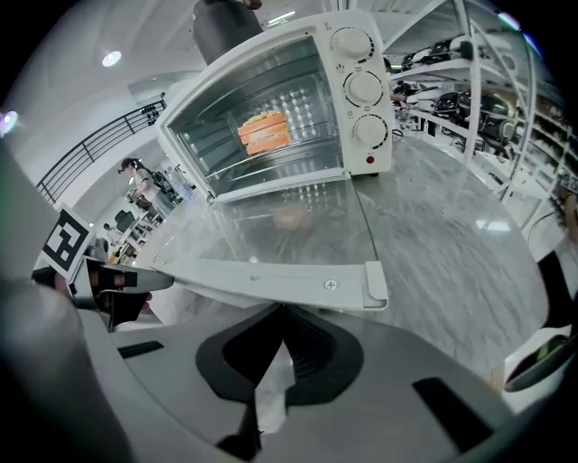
Would you say pixel (197, 146) or pixel (235, 247) is farther from the camera? pixel (197, 146)
Tell me how far it is between pixel (197, 146) and pixel (384, 230). (in mm) Digits only. 422
What's the range from the camera to pixel (229, 136) in mm? Digits only. 372
